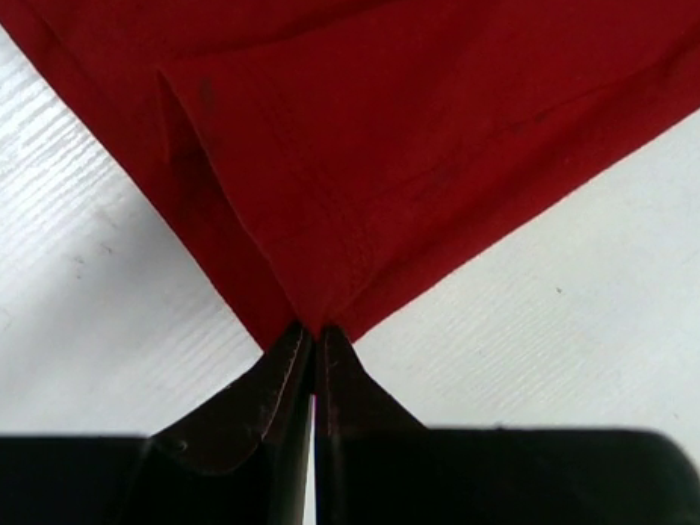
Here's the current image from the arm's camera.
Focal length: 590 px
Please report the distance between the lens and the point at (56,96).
176 millimeters.

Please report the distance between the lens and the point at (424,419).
239 millimeters.

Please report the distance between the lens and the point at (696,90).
214 millimeters.

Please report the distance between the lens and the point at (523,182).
209 millimeters.

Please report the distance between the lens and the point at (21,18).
167 millimeters.

